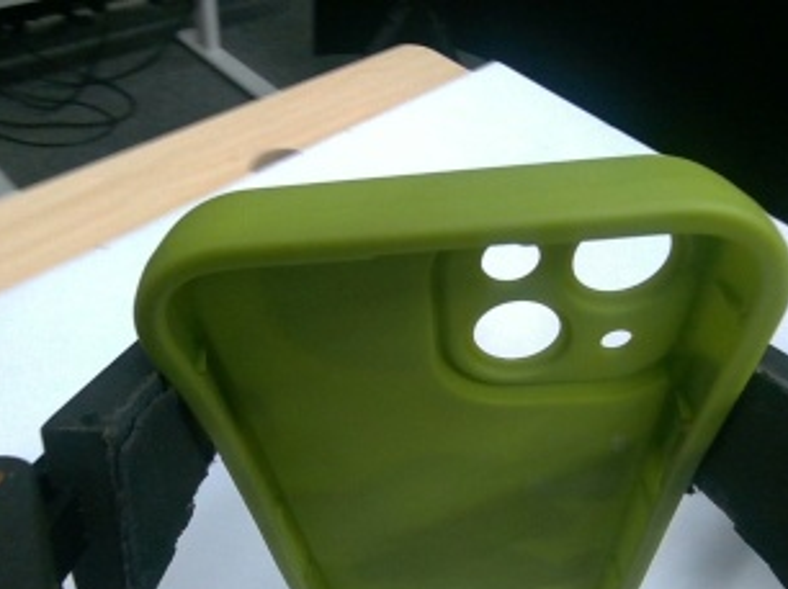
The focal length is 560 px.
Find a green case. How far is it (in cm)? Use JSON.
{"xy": [459, 477], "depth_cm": 9.3}
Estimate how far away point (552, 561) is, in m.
0.114
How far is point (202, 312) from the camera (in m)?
0.072
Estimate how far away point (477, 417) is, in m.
0.085
